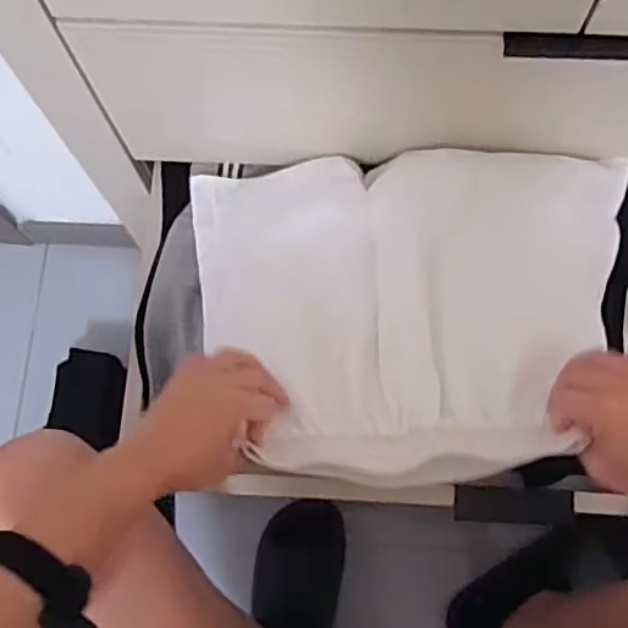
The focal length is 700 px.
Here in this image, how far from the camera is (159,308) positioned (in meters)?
0.69

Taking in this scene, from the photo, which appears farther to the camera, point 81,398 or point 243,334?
point 81,398

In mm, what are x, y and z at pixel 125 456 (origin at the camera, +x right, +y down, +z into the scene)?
(-125, 95, 469)

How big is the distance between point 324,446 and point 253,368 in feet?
0.27

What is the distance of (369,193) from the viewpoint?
25.31 inches

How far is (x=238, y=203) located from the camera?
691 mm

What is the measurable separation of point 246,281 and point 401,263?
146 mm

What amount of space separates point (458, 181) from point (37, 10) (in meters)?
0.37

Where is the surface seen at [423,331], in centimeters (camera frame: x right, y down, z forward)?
(9.1, 1.5, 58.1)

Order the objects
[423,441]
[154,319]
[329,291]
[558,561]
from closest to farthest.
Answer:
[423,441]
[329,291]
[154,319]
[558,561]

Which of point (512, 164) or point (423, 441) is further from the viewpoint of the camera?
point (512, 164)

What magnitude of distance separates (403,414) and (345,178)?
0.24 m

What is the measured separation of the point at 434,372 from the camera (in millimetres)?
569

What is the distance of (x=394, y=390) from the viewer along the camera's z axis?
57.0 centimetres

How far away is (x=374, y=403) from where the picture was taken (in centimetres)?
56.8

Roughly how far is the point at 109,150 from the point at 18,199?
27.0 centimetres

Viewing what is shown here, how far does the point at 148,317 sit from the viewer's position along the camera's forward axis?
2.275ft

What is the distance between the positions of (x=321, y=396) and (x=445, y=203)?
0.669 ft

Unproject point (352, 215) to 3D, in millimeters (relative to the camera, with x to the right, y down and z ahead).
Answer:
(35, -89, 634)

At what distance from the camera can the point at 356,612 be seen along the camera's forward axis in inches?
40.03

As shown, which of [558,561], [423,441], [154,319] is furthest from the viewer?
[558,561]

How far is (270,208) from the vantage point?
669 mm

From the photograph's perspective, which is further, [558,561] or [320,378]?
[558,561]
